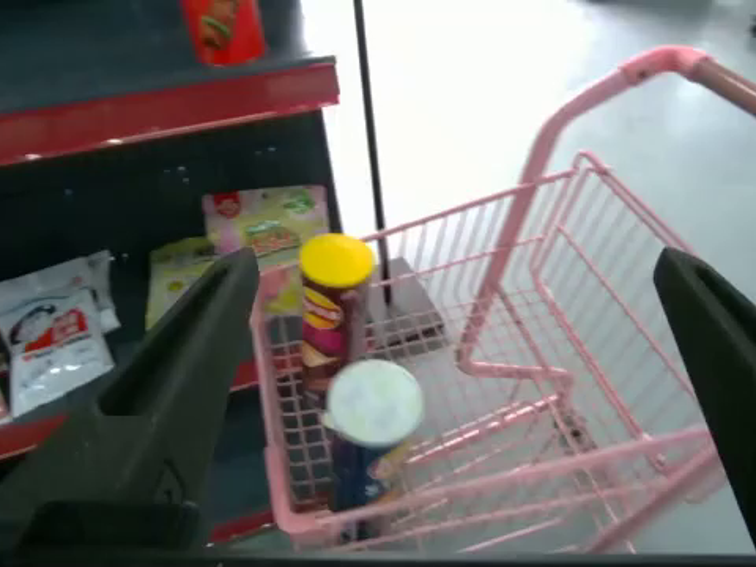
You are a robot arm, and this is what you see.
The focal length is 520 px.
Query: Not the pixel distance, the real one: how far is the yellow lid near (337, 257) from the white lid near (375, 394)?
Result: 14.6 cm.
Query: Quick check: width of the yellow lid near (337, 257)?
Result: 6.4 cm.
